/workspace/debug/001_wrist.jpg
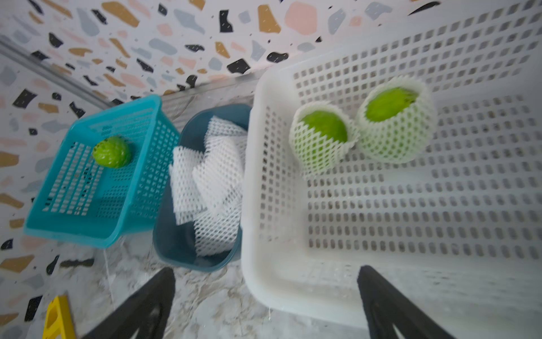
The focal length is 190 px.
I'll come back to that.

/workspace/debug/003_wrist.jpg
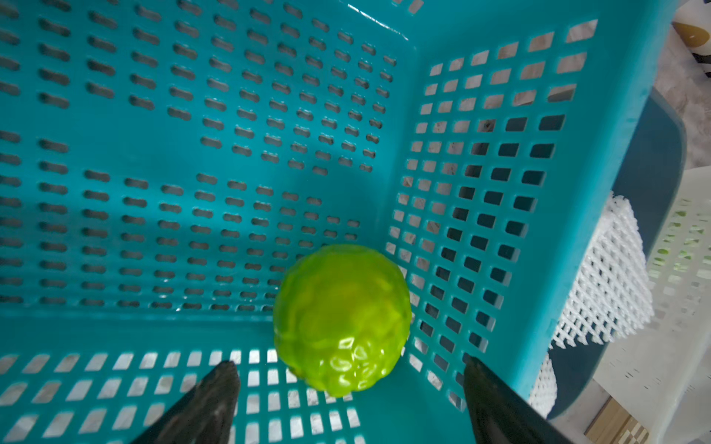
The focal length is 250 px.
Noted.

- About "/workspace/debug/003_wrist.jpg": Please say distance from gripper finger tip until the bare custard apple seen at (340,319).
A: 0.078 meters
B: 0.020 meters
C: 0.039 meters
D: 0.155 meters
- B
